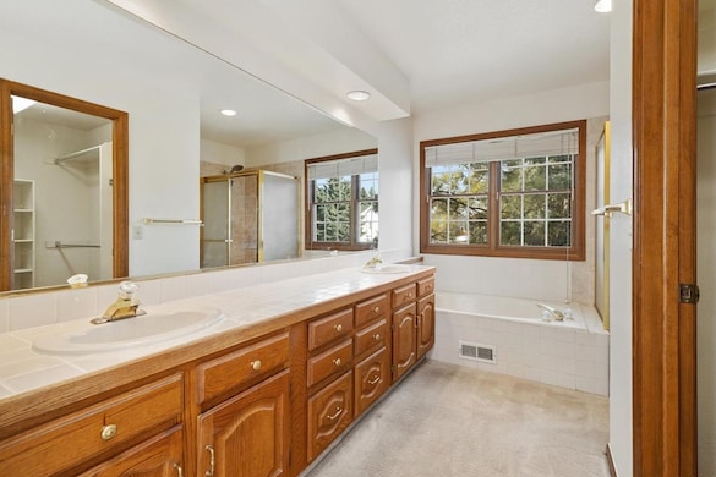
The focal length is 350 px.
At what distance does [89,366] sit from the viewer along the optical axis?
0.86 meters

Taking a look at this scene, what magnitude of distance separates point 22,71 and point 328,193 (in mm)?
1879

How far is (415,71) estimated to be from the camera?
9.29ft

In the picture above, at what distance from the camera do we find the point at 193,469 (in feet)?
3.50

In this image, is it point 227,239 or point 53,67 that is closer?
point 53,67

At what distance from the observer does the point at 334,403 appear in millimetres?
1740

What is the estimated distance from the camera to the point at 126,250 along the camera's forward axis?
57.2 inches

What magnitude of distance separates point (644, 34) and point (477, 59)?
176 cm

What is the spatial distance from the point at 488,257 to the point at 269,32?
9.67ft

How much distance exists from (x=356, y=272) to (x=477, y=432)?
133 centimetres

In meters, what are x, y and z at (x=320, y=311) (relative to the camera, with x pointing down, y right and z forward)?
(0.33, -0.17, 1.60)

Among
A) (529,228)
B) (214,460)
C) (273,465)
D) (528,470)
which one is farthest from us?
(529,228)

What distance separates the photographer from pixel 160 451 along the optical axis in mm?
977

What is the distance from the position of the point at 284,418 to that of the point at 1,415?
35.3 inches

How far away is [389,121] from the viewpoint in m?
3.54

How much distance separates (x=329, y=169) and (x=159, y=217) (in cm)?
147

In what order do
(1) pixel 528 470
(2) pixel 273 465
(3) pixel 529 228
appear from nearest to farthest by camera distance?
1. (2) pixel 273 465
2. (1) pixel 528 470
3. (3) pixel 529 228

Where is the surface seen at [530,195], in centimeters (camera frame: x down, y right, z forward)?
(-44, 174, 350)

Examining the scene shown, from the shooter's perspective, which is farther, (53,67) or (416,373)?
(416,373)

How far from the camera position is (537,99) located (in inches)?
132

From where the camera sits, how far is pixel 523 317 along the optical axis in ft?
10.6

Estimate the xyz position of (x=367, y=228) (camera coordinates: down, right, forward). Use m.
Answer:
(-0.10, 0.09, 3.22)

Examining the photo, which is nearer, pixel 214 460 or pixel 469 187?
pixel 214 460
